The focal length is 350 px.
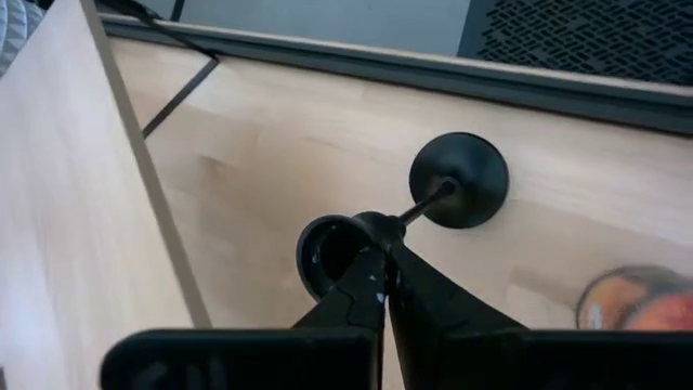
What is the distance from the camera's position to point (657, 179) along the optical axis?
217 mm

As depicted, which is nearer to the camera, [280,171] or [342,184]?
[342,184]

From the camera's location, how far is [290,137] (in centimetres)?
34.4

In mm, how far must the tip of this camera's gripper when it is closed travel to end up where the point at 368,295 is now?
39

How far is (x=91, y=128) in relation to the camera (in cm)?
24.2

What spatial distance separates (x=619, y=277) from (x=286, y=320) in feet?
0.85

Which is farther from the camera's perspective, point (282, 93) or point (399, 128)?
point (282, 93)

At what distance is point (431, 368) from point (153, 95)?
0.50m

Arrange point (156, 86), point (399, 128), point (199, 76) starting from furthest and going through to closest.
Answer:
1. point (156, 86)
2. point (199, 76)
3. point (399, 128)

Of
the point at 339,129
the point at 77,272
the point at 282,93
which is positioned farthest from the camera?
the point at 282,93

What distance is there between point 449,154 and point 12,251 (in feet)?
1.14

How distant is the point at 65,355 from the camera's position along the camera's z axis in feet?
0.74

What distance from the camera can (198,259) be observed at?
1.254ft

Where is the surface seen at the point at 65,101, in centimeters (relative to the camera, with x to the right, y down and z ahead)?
(-21.1, -7.2, 25.9)

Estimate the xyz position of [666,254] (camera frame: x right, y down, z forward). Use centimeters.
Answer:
(19.4, 3.4, 21.1)

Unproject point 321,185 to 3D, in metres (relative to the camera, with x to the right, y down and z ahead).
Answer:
(-0.025, -0.011, 0.324)

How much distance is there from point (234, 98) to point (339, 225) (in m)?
0.31

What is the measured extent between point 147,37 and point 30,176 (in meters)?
0.28

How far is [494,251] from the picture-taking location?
0.838ft

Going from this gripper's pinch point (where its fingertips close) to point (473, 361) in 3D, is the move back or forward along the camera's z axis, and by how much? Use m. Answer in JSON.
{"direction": "back", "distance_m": 0.065}

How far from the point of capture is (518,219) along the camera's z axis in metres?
0.25

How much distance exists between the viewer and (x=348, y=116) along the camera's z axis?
12.55 inches

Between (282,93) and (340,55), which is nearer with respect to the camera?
(340,55)

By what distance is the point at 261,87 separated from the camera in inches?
14.46

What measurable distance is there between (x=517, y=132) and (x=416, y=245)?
113 millimetres

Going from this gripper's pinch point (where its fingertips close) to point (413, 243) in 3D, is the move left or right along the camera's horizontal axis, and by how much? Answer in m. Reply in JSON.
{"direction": "right", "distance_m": 0.042}

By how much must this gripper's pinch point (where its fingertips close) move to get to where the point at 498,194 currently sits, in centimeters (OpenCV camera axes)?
(9.7, -2.1, 14.0)
